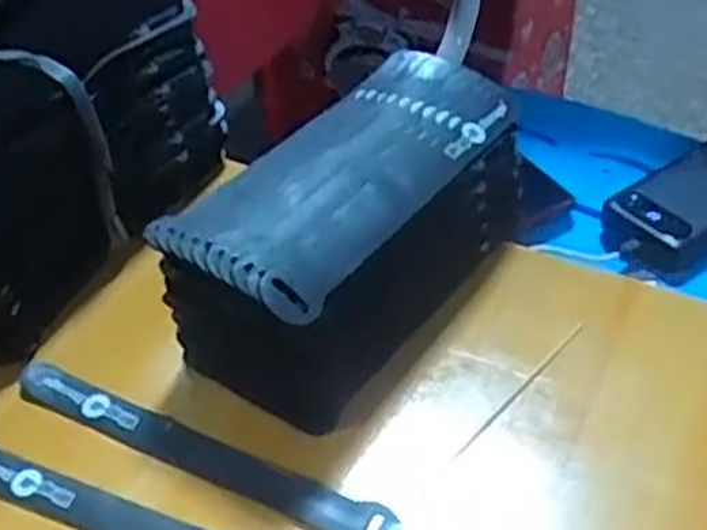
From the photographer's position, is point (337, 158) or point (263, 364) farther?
point (337, 158)

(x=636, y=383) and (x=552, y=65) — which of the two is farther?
(x=552, y=65)

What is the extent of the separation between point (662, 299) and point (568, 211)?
0.706ft

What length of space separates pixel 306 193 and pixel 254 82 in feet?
4.243

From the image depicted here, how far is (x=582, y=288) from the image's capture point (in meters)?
0.501

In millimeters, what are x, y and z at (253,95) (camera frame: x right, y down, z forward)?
(-184, -313, 1706)

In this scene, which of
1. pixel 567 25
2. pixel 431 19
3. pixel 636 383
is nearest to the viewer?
pixel 636 383

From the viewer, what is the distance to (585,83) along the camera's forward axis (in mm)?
2548

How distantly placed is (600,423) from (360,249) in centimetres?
22.4

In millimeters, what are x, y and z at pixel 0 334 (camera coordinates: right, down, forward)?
(-178, 35, 473)

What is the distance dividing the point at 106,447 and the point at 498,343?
21.5 cm

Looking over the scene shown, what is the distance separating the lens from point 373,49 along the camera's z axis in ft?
5.022

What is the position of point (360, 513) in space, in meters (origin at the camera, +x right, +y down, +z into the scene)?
(0.003, 0.112, 0.414)

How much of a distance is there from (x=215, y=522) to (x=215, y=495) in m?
0.013

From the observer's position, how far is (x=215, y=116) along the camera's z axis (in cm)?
61.3

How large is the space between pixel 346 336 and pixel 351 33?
120.3 cm

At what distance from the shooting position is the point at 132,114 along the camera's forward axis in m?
0.562

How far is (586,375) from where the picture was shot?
53.2cm

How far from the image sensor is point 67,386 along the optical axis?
1.535ft

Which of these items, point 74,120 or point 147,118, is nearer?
point 74,120

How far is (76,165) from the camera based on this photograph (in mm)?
505

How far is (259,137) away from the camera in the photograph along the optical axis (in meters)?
1.755

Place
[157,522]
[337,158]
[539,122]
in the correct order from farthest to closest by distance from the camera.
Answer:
[539,122]
[337,158]
[157,522]
